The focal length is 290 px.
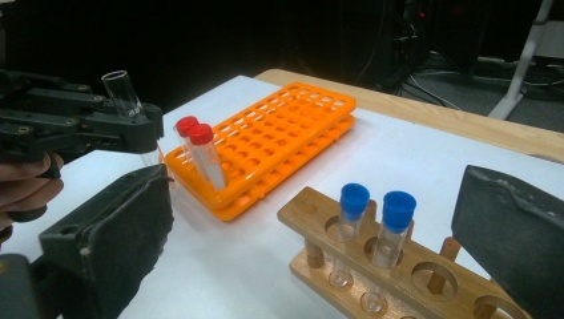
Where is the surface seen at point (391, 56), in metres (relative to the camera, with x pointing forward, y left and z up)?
(1.603, -0.614, 0.571)

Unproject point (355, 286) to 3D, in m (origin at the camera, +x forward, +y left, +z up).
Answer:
(0.230, -0.060, -0.102)

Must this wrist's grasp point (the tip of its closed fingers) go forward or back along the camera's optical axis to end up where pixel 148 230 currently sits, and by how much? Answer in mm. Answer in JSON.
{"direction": "back", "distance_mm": 39}

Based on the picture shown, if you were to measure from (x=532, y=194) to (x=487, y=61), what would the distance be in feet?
7.454

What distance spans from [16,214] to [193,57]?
113.7cm

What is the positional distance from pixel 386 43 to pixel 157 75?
1103 millimetres

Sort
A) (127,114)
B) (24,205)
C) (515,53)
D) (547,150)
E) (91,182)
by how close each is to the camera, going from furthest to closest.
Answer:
(515,53) → (91,182) → (547,150) → (24,205) → (127,114)

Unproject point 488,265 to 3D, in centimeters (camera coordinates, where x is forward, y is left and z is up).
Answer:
(7.5, -5.4, -2.8)

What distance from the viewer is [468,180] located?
0.079 metres

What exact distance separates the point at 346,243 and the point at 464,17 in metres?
1.753

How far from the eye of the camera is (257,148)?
1.163ft

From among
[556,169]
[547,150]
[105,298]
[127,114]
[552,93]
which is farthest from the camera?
[552,93]

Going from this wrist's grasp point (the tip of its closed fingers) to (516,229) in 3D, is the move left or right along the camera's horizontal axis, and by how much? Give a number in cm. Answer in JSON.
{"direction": "right", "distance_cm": 4.6}

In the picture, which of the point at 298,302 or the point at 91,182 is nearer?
the point at 298,302

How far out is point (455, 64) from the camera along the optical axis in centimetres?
159.7

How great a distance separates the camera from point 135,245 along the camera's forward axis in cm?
6.8

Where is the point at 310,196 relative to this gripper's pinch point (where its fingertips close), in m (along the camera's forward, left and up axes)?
(0.106, -0.013, -0.021)

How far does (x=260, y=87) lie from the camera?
0.593 meters

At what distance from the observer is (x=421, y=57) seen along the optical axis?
190.6cm

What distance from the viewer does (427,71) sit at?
6.159ft

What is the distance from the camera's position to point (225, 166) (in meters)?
0.333

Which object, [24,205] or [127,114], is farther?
[24,205]

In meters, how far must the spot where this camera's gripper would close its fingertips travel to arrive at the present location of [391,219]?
0.069

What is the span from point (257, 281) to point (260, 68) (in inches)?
59.61

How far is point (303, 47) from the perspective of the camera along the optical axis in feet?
5.333

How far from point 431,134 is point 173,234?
0.348 meters

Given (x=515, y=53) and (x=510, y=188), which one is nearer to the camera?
(x=510, y=188)
